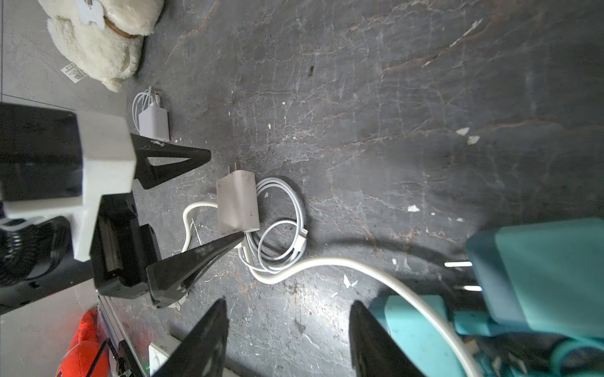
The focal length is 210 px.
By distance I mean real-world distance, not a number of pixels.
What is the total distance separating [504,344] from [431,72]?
0.16 m

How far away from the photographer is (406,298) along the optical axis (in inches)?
4.92

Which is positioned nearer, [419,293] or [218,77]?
[419,293]

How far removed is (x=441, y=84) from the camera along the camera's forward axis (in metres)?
0.14

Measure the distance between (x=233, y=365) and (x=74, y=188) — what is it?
10.33 inches

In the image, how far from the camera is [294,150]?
20.7 centimetres

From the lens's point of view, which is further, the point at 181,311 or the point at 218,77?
the point at 181,311

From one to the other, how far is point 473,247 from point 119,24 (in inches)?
18.64

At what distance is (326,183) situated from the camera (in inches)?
7.36

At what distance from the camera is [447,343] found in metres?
0.11

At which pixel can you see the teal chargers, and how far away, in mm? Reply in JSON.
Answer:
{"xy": [539, 271], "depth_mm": 92}

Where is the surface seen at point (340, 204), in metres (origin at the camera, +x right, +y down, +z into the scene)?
(0.043, 0.013, 0.179)

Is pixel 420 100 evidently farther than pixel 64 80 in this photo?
No

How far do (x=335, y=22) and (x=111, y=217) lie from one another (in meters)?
0.24

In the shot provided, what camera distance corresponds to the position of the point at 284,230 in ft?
0.70

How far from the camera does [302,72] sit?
0.662ft

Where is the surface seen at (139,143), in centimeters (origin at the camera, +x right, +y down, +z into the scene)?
(-13.4, -3.8, 18.9)

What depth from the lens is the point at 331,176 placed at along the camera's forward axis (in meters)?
0.18
